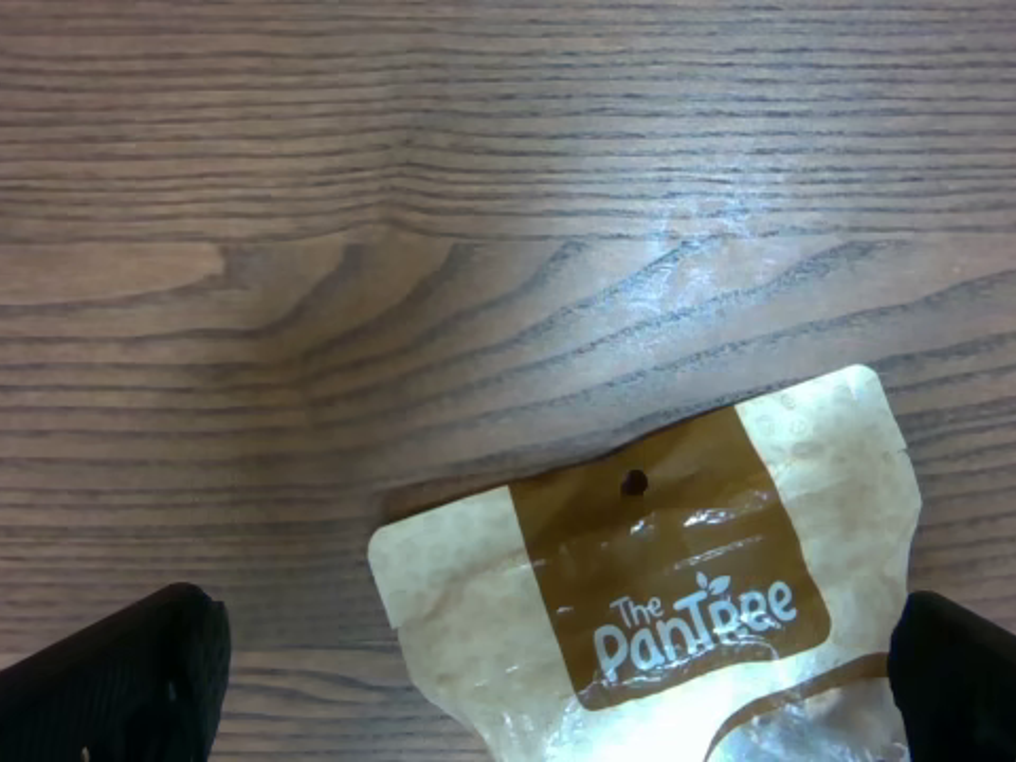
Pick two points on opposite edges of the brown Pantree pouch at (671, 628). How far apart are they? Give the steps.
True span: about 14.3 cm
Edges: (436, 704), (909, 552)
Span in pixels = sqrt((909 - 436)^2 + (704 - 552)^2) = 497 px
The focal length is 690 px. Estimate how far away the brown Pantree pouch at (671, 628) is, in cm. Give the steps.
Distance from the camera = focal length * true span / span in pixels = 690 * 14.3 / 497 = 19.9 cm
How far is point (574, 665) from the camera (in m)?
0.183
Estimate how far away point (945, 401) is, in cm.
20.2
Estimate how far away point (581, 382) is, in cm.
20.0
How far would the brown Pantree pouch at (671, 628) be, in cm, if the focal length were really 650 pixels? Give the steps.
Distance from the camera = focal length * true span / span in pixels = 650 * 14.3 / 497 = 18.7 cm
